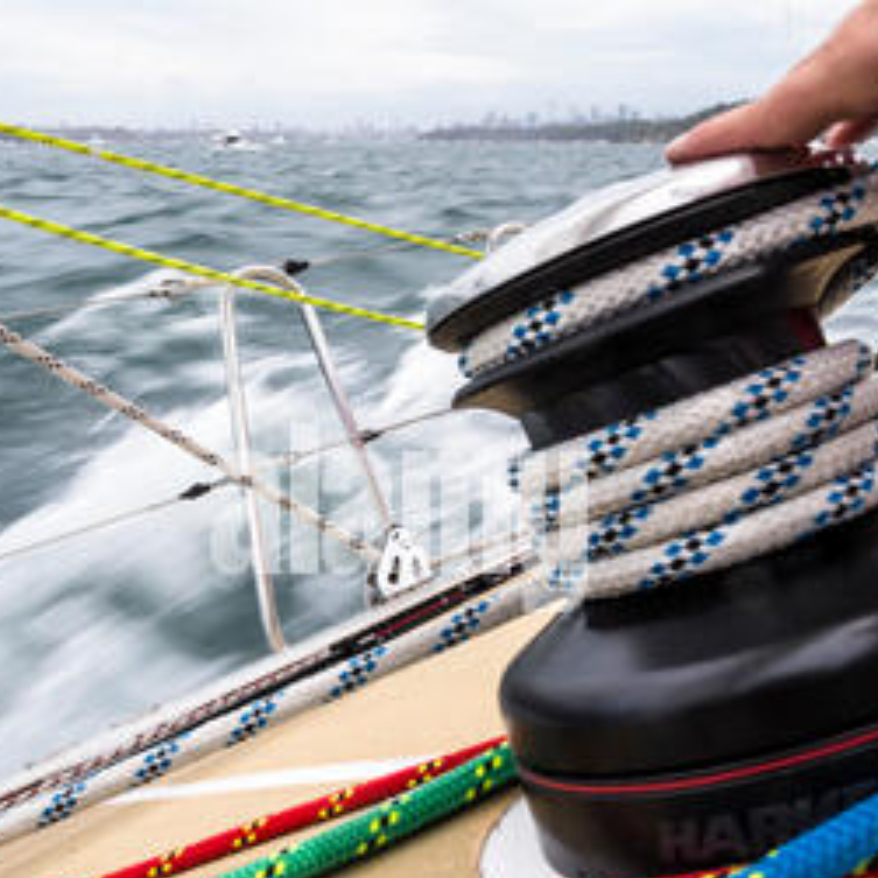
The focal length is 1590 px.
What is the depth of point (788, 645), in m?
0.511
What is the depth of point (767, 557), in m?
0.542
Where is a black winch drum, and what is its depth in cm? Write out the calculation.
Location: (764, 631)
Endpoints: (631, 183), (820, 820)
Size in pixels = sqrt((820 - 631)^2 + (820 - 183)^2) = 664 px
Real size ≈ 22.0 cm
Depth = focal length * real size / size in pixels = 1590 * 22.0 / 664 = 52.7 cm
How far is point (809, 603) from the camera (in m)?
0.522
